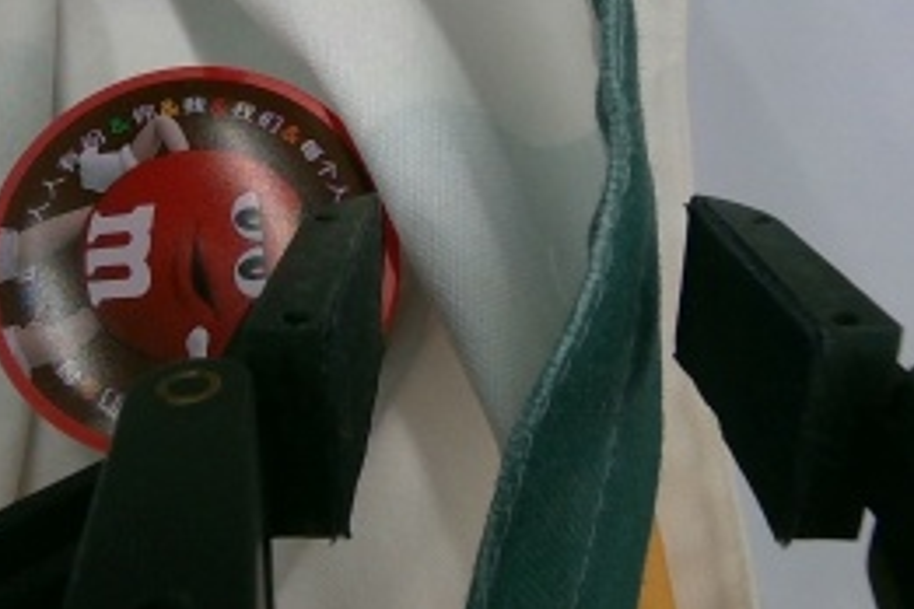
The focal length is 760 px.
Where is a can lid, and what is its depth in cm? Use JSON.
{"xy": [162, 187], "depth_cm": 11.8}
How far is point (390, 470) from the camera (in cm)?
15.8
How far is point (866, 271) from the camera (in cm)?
21.4
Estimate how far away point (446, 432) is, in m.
0.16
